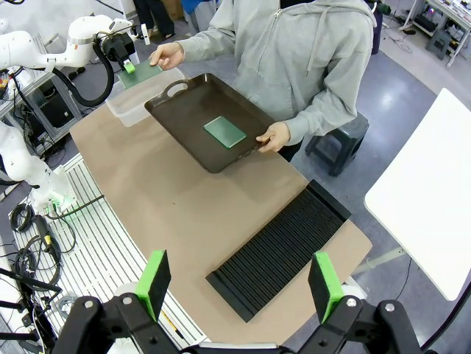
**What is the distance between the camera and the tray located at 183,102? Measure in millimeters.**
867

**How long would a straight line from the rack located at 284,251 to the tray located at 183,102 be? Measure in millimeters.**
591

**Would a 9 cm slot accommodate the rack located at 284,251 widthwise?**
Nope.

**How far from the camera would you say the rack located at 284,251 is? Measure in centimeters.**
78.6

